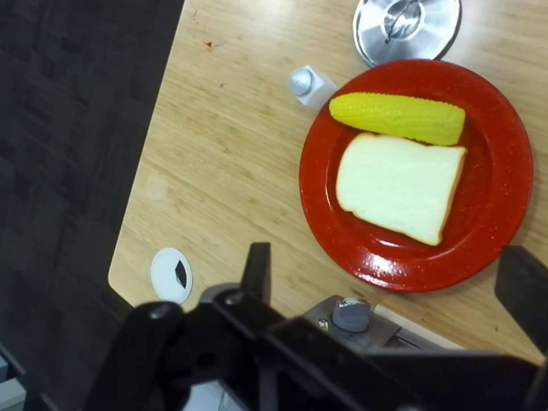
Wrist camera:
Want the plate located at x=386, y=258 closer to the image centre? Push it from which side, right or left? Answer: right
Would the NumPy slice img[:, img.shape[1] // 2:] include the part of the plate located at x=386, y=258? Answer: yes
